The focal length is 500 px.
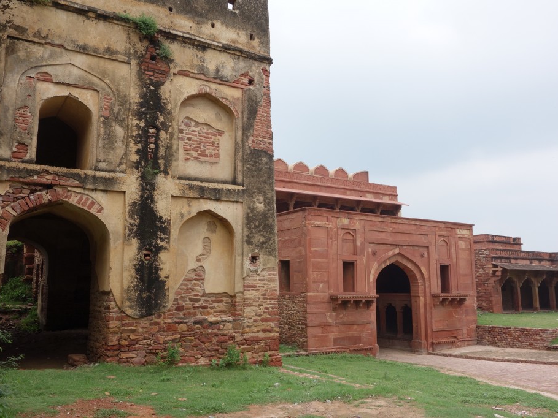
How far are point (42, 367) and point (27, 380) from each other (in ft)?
6.75

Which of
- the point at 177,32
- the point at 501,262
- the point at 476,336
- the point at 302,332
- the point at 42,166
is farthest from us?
the point at 501,262

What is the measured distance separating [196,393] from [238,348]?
275 centimetres

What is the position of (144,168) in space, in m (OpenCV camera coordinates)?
(-2.57, -0.77, 9.48)

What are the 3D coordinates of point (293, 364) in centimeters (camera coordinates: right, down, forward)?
(36, 383, 1222)

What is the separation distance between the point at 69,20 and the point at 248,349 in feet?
24.0

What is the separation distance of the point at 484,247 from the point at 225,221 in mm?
22809

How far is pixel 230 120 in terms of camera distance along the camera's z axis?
11.0m

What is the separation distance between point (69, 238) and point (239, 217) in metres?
6.49

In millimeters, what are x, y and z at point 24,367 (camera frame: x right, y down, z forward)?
(-4716, 2938, 9141)

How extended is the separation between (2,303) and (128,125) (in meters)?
11.9

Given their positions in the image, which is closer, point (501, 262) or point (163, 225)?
point (163, 225)

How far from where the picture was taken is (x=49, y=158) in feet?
40.9

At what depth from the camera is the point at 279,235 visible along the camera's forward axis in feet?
52.9

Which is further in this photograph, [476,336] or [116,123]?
[476,336]

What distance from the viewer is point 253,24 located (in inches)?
452

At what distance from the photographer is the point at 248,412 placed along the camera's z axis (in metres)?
6.71

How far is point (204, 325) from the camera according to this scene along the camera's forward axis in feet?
32.4

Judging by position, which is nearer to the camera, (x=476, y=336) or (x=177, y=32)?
(x=177, y=32)

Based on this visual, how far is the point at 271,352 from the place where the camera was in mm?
10569

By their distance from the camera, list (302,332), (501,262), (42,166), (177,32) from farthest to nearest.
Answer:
(501,262) > (302,332) > (177,32) > (42,166)

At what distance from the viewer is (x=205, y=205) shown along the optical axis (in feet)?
33.3

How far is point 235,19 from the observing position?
36.8 ft
